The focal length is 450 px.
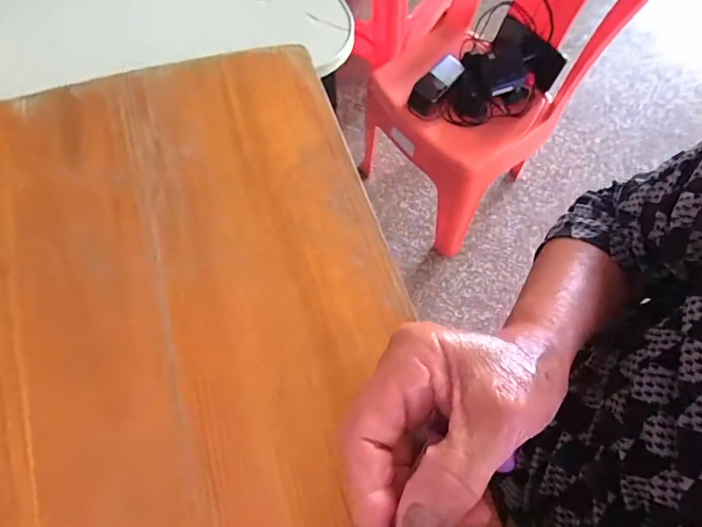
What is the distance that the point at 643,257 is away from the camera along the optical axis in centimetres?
26.8

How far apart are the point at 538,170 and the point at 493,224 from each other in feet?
0.732

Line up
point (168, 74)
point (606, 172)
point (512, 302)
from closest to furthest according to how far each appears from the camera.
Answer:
point (168, 74) < point (512, 302) < point (606, 172)

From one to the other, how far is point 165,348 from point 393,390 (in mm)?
163

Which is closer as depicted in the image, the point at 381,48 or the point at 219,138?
the point at 219,138

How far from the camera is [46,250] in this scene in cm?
30.8

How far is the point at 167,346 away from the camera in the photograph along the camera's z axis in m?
0.274

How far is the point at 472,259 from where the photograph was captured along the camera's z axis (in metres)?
1.091

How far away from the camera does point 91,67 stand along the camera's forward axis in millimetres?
446

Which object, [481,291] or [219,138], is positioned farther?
[481,291]

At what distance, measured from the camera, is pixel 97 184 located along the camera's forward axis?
324mm

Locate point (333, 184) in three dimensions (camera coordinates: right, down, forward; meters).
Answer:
(-0.012, -0.057, 0.325)

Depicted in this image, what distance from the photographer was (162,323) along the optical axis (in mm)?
279

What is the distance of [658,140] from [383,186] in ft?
2.659

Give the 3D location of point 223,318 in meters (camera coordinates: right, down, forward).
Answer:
(-0.077, 0.033, 0.279)

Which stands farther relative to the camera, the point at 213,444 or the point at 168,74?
the point at 168,74

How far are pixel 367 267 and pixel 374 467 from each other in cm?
15.1

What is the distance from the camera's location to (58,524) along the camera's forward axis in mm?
243

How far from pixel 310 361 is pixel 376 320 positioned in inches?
1.86

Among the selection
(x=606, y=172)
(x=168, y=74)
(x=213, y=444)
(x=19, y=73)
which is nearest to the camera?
(x=213, y=444)

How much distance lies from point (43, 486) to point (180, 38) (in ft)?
1.321

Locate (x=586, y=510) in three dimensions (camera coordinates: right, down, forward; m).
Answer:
(0.154, 0.162, 0.280)

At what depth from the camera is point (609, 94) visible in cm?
123.9
